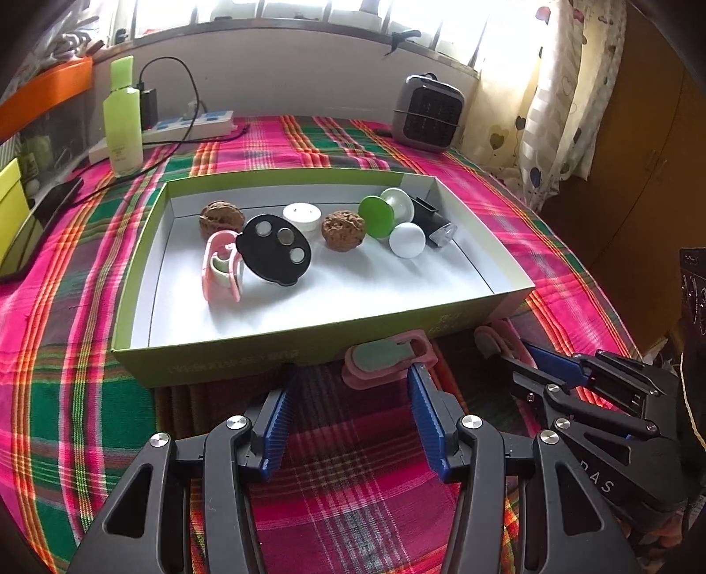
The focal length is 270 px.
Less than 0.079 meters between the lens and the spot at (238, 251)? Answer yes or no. No.
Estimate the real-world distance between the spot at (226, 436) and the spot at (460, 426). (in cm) Straight line: 7 centimeters.
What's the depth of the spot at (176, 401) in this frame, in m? 0.10 meters or so.
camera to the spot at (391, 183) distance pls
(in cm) Around 23 centimeters.
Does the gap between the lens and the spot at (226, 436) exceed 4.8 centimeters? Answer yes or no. Yes.
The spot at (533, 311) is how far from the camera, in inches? 8 inches, roughly.
